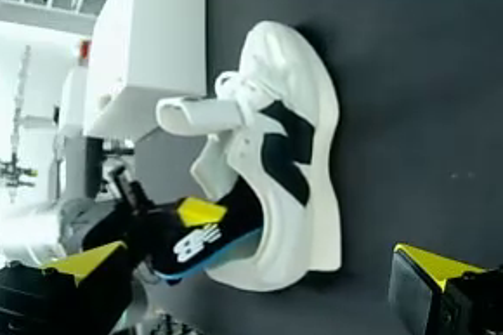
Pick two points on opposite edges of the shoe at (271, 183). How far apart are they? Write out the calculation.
Real size ≈ 21.1 cm
Endpoints: (235, 71), (301, 276)
Size in pixels = √((301 − 235)² + (276 − 71)²) = 215 px
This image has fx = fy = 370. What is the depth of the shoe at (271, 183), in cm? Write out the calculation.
Depth = focal length × real size ÷ size in pixels = 370 × 21.1 ÷ 215 = 36.3 cm
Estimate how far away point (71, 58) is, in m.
4.605
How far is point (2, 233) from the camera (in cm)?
42.5
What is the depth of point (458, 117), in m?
0.264
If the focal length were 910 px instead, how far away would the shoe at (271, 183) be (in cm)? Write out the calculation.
Depth = focal length × real size ÷ size in pixels = 910 × 21.1 ÷ 215 = 89.3 cm
